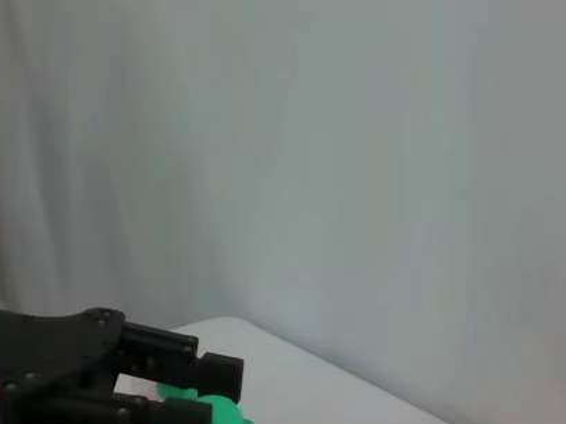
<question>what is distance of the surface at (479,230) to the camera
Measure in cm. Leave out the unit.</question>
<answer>54.2</answer>
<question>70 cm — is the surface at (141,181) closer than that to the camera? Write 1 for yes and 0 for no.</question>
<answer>0</answer>
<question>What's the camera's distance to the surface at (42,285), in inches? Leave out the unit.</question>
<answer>54.8</answer>
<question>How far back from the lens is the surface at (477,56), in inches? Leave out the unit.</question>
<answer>20.2</answer>
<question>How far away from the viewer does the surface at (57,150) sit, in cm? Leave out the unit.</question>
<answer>119.6</answer>
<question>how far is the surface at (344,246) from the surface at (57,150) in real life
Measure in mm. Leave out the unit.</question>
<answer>649</answer>
